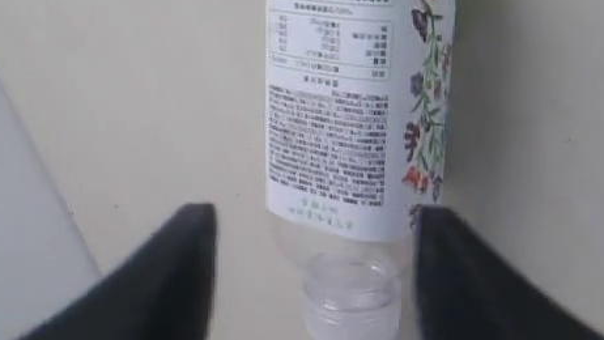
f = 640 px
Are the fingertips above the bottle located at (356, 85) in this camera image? No.
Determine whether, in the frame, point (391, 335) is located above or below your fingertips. Below.
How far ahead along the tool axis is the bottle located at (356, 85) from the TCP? About 10 centimeters.
